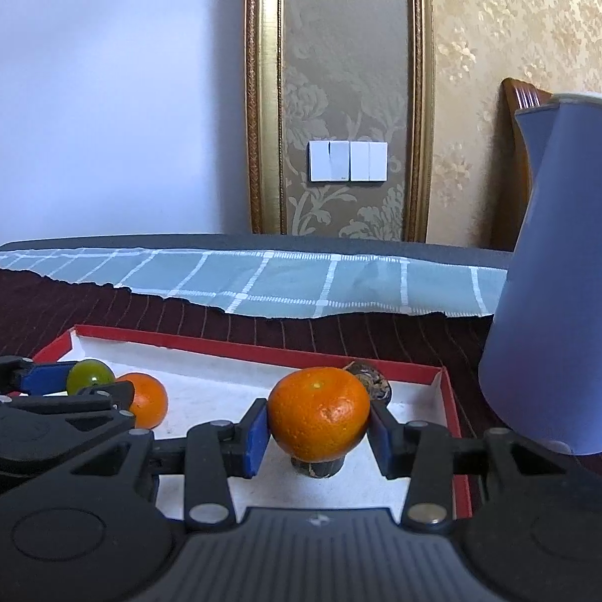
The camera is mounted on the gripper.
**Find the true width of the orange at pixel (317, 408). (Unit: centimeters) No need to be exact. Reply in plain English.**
In reality, the orange at pixel (317, 408) is 4 cm wide.

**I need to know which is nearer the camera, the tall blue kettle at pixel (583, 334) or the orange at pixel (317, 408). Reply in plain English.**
Checking the tall blue kettle at pixel (583, 334) against the orange at pixel (317, 408), the one with less depth is the orange.

